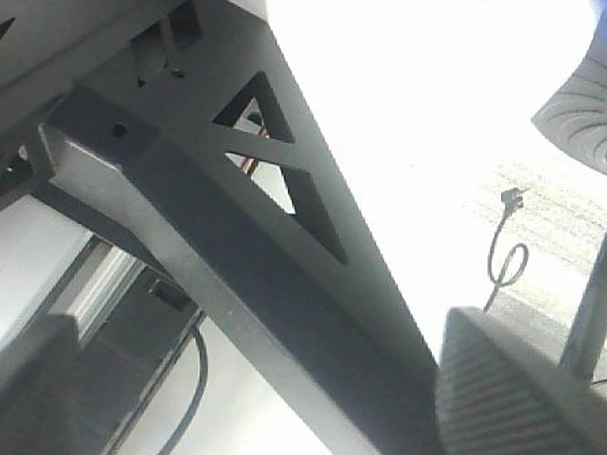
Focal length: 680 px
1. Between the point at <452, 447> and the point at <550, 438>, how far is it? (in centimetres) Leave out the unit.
3
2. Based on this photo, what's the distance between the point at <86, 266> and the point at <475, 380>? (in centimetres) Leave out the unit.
34
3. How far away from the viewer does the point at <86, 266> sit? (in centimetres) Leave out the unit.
41
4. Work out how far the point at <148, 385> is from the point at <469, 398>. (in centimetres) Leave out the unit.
28
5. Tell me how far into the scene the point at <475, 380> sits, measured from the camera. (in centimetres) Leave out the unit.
11
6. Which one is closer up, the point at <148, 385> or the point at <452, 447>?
point at <452, 447>
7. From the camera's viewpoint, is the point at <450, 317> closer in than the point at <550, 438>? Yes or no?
no
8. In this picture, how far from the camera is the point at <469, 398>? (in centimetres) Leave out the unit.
11
